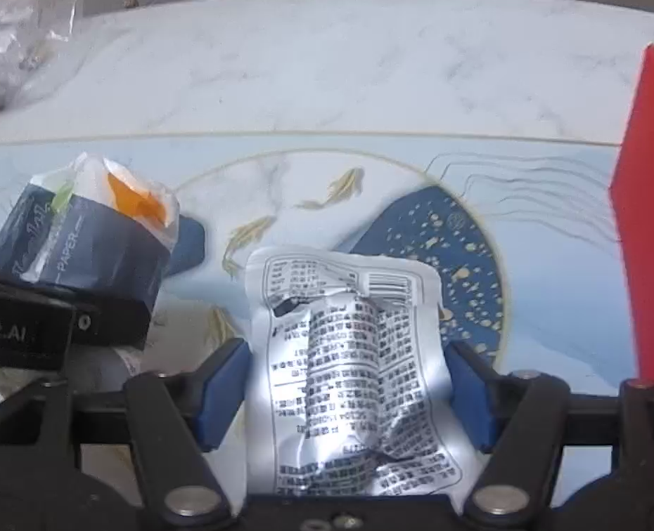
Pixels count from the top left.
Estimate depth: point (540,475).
0.061 metres.
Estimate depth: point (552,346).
0.241 metres.
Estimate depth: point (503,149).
0.343 metres.
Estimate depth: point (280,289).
0.161 metres.
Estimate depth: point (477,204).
0.312 metres.
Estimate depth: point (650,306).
0.217 metres.
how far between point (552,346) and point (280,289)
0.153 metres.
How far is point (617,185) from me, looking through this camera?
0.284 metres.
